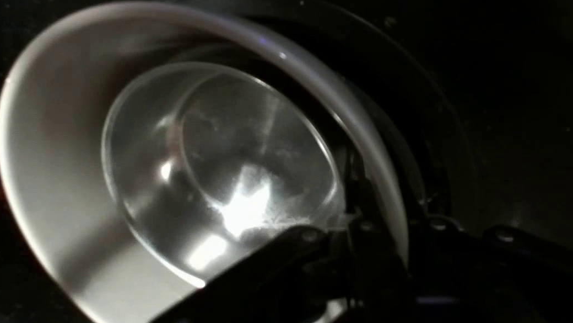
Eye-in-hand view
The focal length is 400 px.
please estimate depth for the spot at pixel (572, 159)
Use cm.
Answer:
17.9 cm.
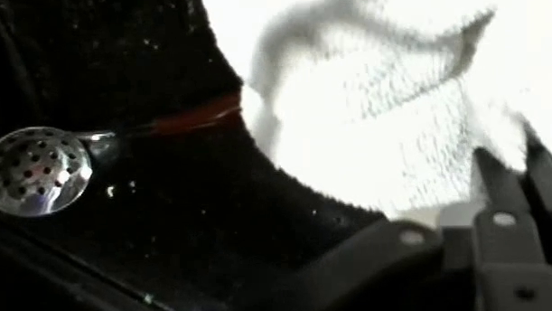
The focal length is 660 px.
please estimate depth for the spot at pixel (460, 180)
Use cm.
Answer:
16.5 cm.
